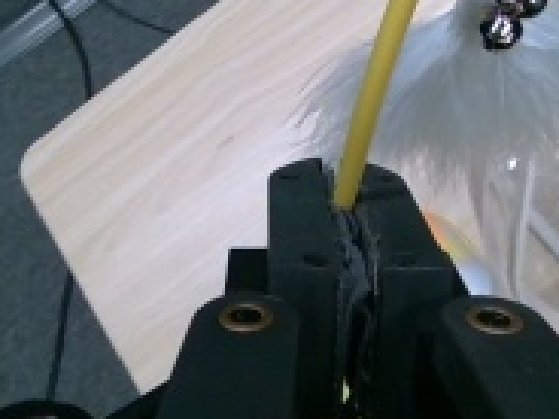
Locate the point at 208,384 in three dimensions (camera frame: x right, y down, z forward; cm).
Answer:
(-0.7, 1.7, 6.4)

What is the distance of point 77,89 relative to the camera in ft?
4.13

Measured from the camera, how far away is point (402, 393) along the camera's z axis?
0.282ft

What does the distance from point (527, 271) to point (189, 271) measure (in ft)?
0.76

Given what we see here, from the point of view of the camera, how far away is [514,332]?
0.07 m

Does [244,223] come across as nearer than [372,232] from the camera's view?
No

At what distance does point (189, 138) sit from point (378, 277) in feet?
1.41

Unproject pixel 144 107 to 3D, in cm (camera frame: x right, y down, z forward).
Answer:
(-10.7, -8.1, 51.8)

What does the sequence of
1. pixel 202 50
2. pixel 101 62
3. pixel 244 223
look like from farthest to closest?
pixel 101 62, pixel 202 50, pixel 244 223

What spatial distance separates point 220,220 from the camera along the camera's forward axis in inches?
19.11

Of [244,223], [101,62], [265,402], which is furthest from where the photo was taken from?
[101,62]

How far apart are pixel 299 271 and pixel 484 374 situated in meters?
0.03

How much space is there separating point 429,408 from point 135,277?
42.9 centimetres

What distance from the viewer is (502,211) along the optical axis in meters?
0.44

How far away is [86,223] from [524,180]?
321 millimetres

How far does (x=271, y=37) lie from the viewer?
505 mm

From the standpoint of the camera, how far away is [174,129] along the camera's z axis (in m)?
0.51

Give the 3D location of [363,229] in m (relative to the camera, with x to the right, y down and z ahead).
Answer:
(0.013, 0.003, 0.100)

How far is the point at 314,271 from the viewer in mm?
86

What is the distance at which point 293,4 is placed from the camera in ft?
1.66

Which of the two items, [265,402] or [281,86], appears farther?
[281,86]

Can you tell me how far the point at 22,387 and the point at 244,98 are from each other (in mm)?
880

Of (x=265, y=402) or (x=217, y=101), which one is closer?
(x=265, y=402)
